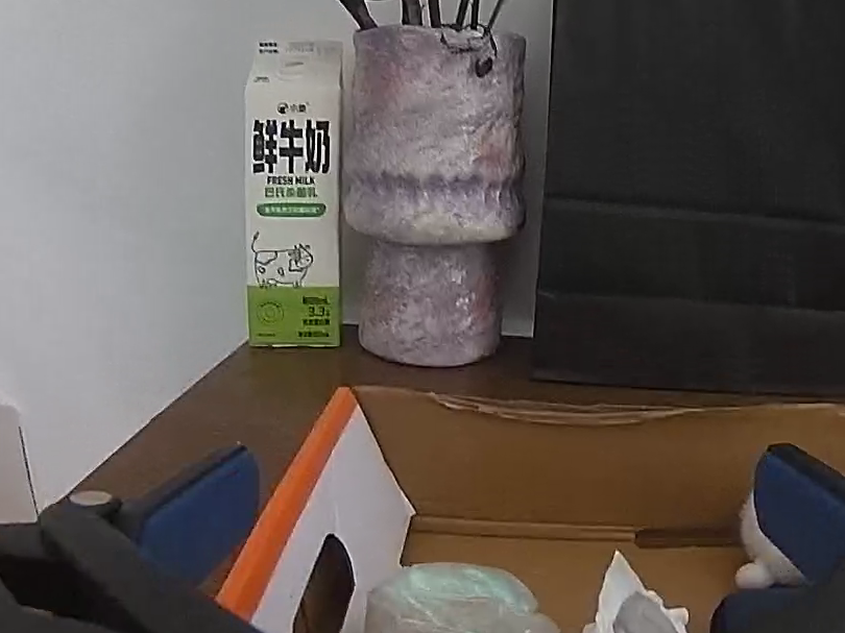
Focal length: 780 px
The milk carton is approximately 0.07 m in width.
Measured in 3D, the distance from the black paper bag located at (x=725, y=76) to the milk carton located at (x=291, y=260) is 0.34 m.
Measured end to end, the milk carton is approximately 0.23 m.
